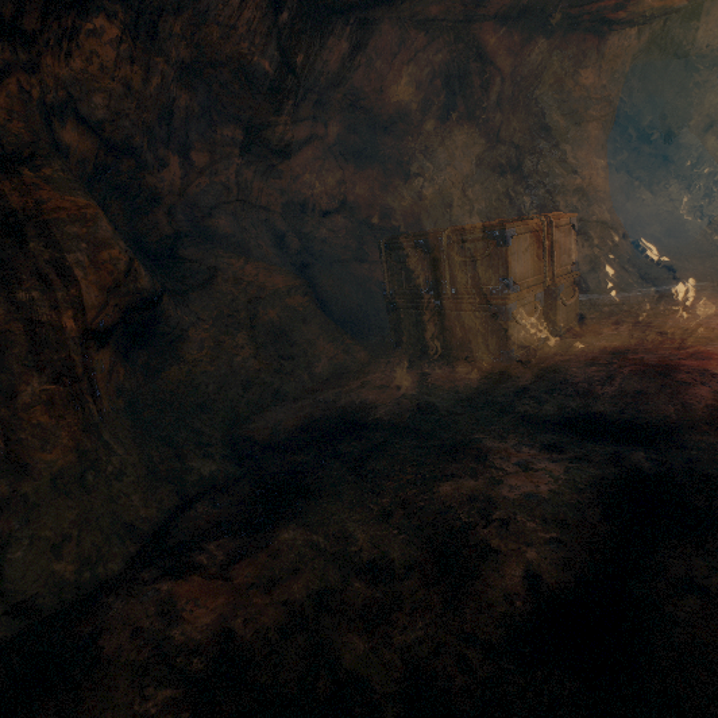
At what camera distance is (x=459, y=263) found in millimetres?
5741

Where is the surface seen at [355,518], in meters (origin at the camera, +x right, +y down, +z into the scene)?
(-0.03, 1.03, 2.86)

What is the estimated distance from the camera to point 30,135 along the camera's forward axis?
10.8 feet

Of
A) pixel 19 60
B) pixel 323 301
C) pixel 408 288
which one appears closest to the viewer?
pixel 19 60

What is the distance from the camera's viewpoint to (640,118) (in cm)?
1613

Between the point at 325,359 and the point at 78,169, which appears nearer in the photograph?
the point at 78,169

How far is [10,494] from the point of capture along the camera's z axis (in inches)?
92.2

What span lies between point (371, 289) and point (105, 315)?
6117 mm

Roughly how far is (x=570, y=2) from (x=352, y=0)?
3.36 meters

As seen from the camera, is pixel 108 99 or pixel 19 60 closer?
pixel 19 60

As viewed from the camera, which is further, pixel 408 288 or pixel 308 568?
pixel 408 288

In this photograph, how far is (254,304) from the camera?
19.4ft

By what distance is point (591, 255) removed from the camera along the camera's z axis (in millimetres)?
9471

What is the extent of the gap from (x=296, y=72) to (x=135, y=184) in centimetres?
288

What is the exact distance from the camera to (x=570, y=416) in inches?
156

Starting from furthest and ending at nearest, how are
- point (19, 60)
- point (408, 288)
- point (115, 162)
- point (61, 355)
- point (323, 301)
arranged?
point (323, 301)
point (408, 288)
point (115, 162)
point (19, 60)
point (61, 355)

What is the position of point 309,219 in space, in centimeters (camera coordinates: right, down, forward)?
(-99, -281, 845)

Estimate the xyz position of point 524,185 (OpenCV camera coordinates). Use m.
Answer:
(3.79, -4.01, 9.95)

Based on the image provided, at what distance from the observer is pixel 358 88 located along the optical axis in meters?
7.50

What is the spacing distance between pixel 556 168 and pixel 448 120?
2.57 meters

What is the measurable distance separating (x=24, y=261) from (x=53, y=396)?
1010 mm

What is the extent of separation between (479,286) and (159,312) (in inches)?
152

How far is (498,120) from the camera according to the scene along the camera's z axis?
30.3 feet
